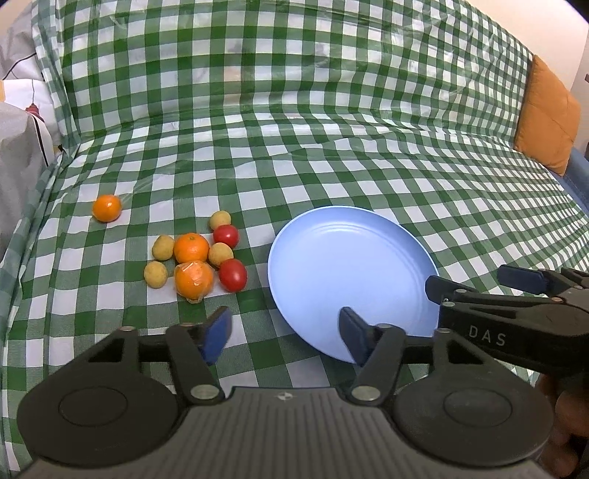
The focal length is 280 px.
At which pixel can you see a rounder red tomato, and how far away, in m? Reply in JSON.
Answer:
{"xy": [226, 235], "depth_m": 0.295}

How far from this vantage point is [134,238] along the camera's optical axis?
0.288 m

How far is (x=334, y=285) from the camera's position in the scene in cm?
28.9

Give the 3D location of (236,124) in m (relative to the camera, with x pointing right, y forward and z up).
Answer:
(-0.093, 0.464, 0.222)

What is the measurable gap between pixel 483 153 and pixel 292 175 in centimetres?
60.7

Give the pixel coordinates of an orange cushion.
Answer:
(548, 118)

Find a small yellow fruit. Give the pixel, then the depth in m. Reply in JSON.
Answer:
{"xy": [155, 273], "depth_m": 0.250}

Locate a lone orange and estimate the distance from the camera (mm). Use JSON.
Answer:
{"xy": [107, 207], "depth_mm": 281}

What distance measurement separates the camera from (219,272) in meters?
0.264

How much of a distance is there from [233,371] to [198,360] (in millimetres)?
164

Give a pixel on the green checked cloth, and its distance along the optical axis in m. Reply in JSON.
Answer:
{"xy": [331, 155], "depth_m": 0.442}

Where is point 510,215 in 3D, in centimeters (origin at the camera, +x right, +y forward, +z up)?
(48.3, 44.6, 6.5)

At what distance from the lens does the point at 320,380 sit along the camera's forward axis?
0.220m

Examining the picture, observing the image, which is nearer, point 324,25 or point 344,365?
point 344,365

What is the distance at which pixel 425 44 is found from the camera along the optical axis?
0.469 m

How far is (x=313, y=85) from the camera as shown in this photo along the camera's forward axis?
500 millimetres

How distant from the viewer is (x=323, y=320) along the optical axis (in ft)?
0.850

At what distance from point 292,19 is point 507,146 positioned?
844mm

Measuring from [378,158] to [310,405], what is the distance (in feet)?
1.565

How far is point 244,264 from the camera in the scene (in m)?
0.296

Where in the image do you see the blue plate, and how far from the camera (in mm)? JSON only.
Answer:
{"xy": [350, 265], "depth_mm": 307}

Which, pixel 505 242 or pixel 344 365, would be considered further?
pixel 505 242

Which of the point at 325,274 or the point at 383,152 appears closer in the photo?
the point at 325,274
